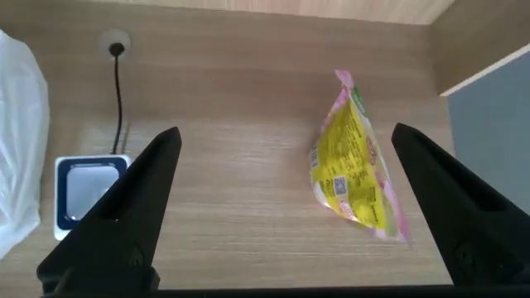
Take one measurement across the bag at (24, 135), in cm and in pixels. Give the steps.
Physical size ≈ 27.2 cm
Endpoints: (24, 44), (24, 237)
Apparent size = 237 - 44 = 193 px
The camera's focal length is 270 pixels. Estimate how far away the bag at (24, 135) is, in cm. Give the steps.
Distance from the camera = focal length * physical size / apparent size = 270 * 27.2 / 193 = 38.1 cm
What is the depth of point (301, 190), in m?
0.428
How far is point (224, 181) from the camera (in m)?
0.421
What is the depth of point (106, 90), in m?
0.436
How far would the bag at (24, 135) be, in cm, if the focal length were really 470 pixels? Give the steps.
Distance from the camera = focal length * physical size / apparent size = 470 * 27.2 / 193 = 66.2 cm
